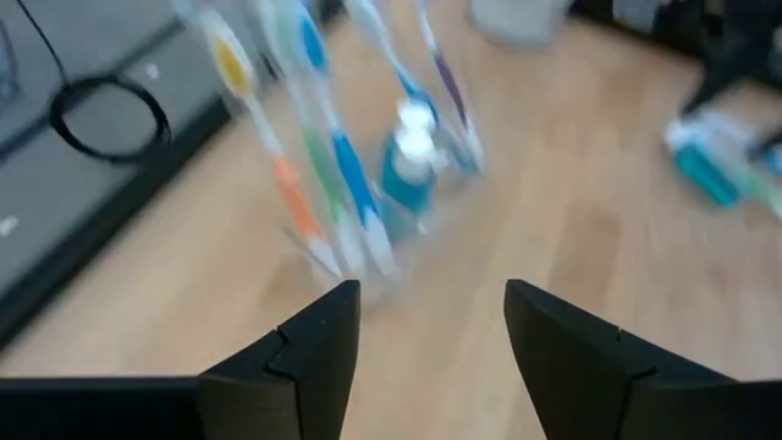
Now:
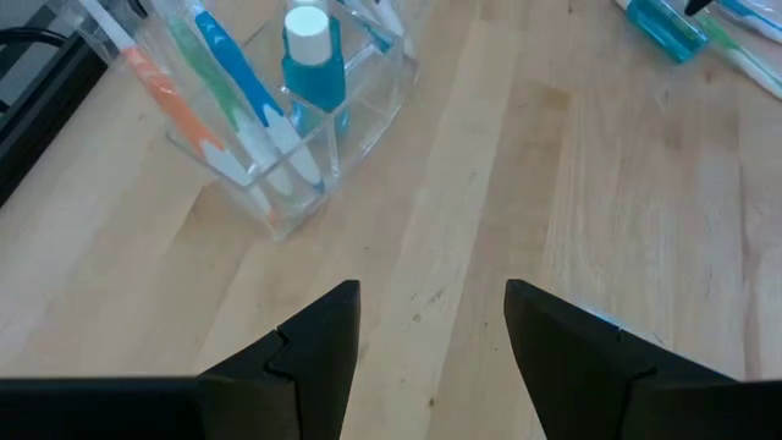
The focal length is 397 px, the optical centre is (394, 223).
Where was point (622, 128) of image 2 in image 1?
[669, 259]
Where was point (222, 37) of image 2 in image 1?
[347, 149]
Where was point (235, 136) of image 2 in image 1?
[335, 230]
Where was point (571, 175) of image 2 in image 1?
[621, 298]
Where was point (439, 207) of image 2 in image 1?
[497, 312]
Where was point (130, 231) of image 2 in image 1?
[211, 296]
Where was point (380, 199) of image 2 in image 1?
[443, 298]
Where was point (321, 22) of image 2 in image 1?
[428, 145]
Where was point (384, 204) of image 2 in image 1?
[446, 303]
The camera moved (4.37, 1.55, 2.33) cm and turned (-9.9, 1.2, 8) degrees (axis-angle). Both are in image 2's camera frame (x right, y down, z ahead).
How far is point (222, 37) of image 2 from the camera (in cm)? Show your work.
In image 1: (347, 149)
Lens distortion: small
Corrected for the turn = (347, 149) rotated by (9.9, -1.2, -8) degrees = (321, 83)
Parallax in x = 321 - 222 = 99 px
Pixels from centre = 321 - 394 = -73 px
Depth = (focal length * move right - pixels from centre * move ahead) / parallax = (397 * 4.37 - (-73) * 2.33) / 99 = (1734.89 - (-170.09)) / 99 = 1904.98 / 99 = 19.2 cm
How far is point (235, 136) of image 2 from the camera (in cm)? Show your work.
In image 1: (335, 230)
Lens distortion: small
Corrected for the turn = (335, 230) rotated by (9.9, -1.2, -8) degrees = (323, 170)
Parallax in x = 323 - 235 = 88 px
Pixels from centre = 323 - 394 = -71 px
Depth = (focal length * move right - pixels from centre * move ahead) / parallax = (397 * 4.37 - (-71) * 2.33) / 88 = (1734.89 - (-165.43)) / 88 = 1900.32 / 88 = 21.6 cm
